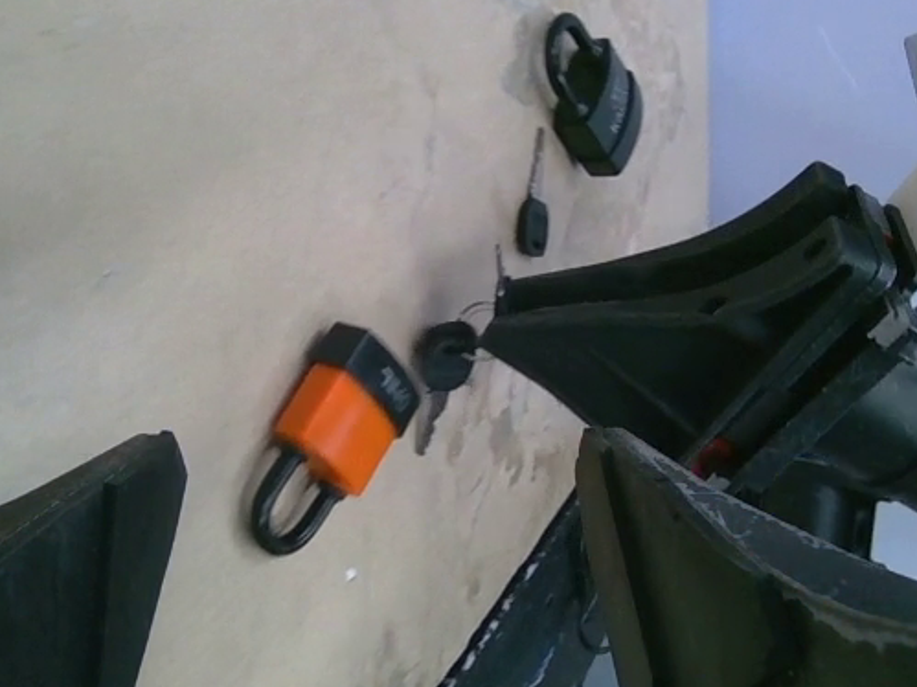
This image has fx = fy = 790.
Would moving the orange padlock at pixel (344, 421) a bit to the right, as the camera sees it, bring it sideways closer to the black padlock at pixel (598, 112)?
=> Yes.
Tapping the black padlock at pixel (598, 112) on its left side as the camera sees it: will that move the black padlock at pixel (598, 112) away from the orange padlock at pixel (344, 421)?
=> Yes.
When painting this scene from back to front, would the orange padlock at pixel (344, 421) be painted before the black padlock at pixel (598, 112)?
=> No.
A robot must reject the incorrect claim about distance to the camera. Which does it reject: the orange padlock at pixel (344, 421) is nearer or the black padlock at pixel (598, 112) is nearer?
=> The black padlock is nearer.
